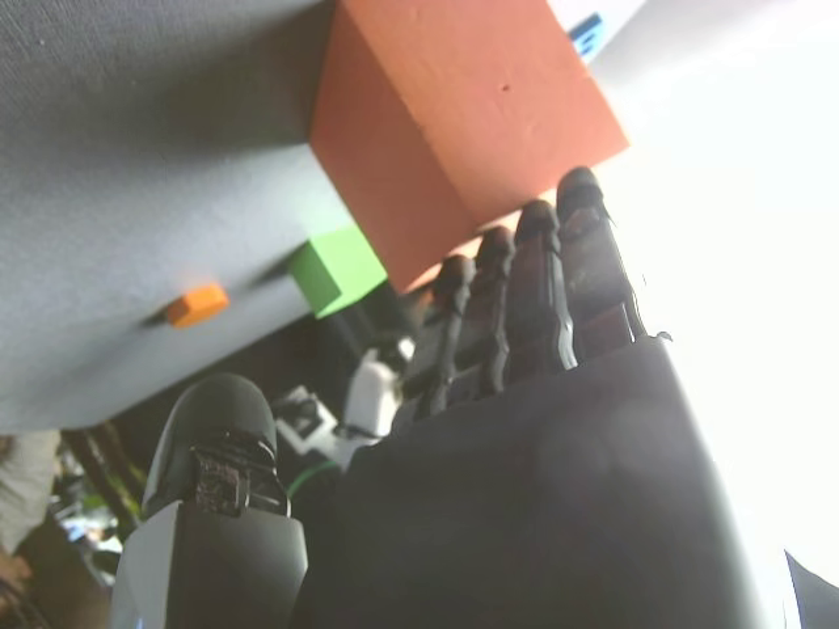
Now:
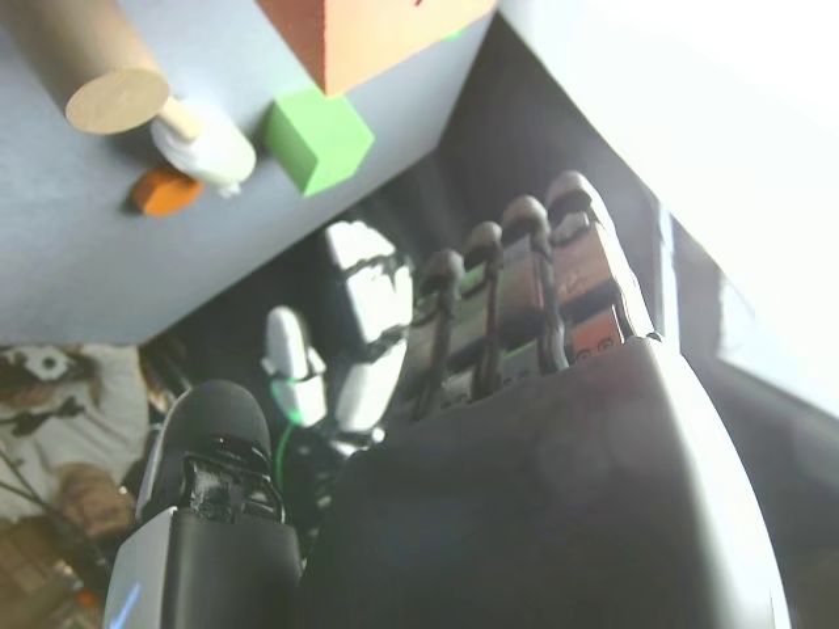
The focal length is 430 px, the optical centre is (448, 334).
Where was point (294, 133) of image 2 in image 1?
[322, 267]
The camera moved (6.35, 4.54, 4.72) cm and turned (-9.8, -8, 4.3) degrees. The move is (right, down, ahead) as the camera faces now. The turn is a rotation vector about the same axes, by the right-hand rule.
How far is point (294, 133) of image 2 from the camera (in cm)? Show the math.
In image 1: (322, 267)
Lens distortion: small
Without the rotation = (322, 267) rotated by (9.8, 8, -4.3) degrees = (374, 200)
Shift in x = 374 − 294 = 80 px
Pixels from centre = 374 − 448 = -74 px
Depth = (focal length × move right − pixels from centre × move ahead) ÷ shift = (430 × 6.35 − (-74) × 4.72) ÷ 80 = (2730.5 − (-349.28)) ÷ 80 = 3079.78 ÷ 80 = 38.5 cm
